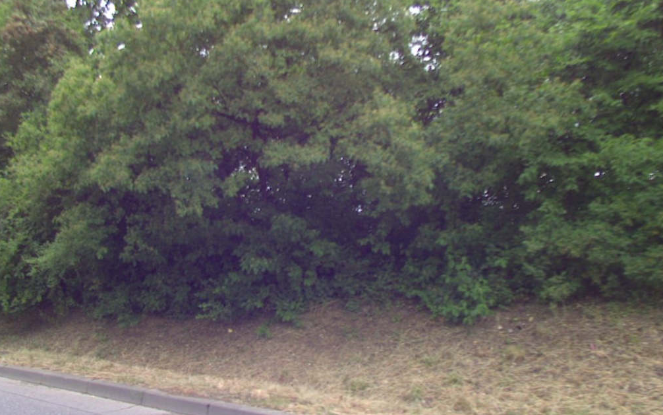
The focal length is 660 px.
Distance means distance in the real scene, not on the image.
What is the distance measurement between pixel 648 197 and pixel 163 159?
5.33 metres

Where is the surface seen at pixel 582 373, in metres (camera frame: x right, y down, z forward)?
(2.33, 1.52, 6.39)

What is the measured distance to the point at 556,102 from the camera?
23.6ft

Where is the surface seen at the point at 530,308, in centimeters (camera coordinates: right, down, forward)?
(217, 109, 753)

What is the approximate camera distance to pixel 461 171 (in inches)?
288

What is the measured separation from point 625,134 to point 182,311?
6488mm

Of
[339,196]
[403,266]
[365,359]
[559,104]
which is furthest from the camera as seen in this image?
[339,196]

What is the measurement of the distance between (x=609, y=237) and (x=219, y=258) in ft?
18.3

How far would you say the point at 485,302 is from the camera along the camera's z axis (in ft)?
25.6

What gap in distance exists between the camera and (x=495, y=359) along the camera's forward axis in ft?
22.7

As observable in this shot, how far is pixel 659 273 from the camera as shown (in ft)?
22.1

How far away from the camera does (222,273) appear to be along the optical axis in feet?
31.4

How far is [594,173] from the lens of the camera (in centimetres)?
738

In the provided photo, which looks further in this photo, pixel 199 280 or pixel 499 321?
pixel 199 280

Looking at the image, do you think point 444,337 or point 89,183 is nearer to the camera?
point 444,337

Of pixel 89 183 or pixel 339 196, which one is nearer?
pixel 89 183

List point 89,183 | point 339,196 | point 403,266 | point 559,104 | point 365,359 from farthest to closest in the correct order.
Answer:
1. point 339,196
2. point 403,266
3. point 89,183
4. point 365,359
5. point 559,104

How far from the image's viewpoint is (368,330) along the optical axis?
8.11 metres

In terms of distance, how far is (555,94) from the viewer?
714cm

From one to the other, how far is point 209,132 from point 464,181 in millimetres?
2956

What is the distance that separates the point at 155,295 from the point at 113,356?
1.16 meters

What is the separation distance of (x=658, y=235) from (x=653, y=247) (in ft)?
0.42

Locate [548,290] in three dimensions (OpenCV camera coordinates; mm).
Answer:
(2329, 892, 7428)
